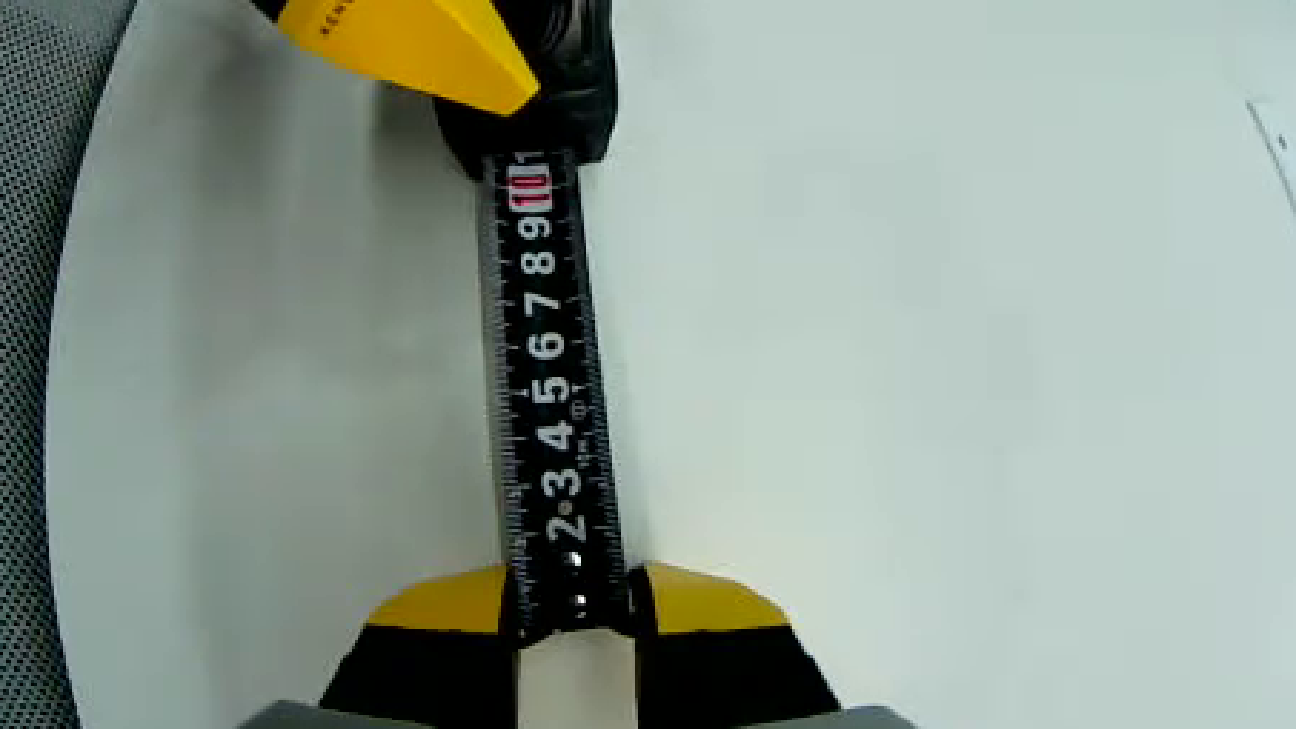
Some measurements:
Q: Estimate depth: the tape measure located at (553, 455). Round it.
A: Around 12cm.
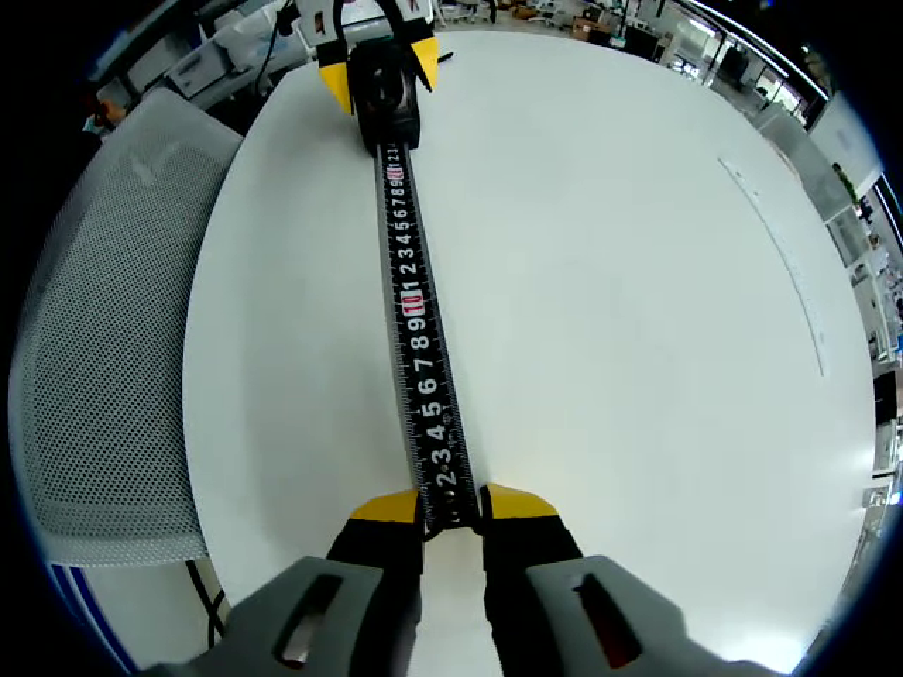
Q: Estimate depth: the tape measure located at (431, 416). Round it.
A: Around 12cm.
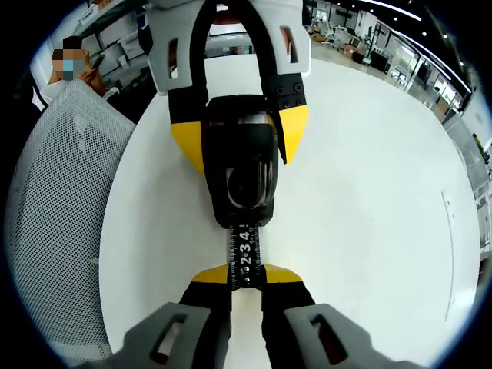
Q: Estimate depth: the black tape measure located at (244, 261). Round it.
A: Around 11cm.
